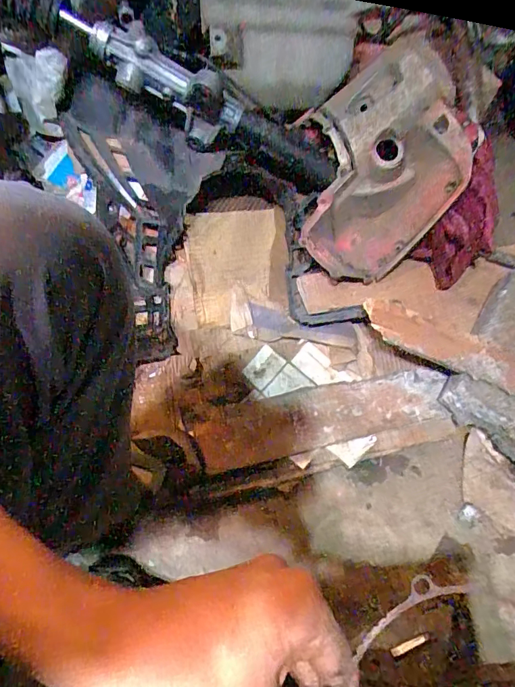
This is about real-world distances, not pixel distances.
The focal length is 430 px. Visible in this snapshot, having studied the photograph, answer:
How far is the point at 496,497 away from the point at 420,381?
0.652 ft

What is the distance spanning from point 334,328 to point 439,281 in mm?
205

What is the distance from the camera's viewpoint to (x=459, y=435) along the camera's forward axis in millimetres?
661

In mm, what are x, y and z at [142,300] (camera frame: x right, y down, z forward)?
(-190, -71, 716)

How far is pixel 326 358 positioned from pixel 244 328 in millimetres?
142

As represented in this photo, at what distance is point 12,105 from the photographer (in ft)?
2.388

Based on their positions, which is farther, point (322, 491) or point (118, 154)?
point (118, 154)

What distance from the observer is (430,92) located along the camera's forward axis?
615 millimetres

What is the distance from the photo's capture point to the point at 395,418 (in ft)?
2.134

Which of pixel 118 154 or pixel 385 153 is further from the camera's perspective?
pixel 118 154

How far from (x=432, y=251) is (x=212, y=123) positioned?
0.410 metres

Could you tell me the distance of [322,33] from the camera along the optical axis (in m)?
0.646

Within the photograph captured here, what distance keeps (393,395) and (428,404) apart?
57mm

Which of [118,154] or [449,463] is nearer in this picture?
[449,463]

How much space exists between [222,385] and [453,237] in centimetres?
44.3

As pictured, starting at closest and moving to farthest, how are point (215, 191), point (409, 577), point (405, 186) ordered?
point (409, 577) < point (405, 186) < point (215, 191)

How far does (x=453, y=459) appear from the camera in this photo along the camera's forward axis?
2.152 feet

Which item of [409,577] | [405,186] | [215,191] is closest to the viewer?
[409,577]

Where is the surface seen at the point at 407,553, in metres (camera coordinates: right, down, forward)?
(0.214, 0.299, 0.614)

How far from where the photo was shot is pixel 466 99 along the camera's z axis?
718 millimetres

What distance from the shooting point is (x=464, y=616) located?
0.580 m

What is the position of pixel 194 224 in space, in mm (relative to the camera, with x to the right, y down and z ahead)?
(-102, -193, 695)

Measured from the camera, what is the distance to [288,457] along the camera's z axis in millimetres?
621
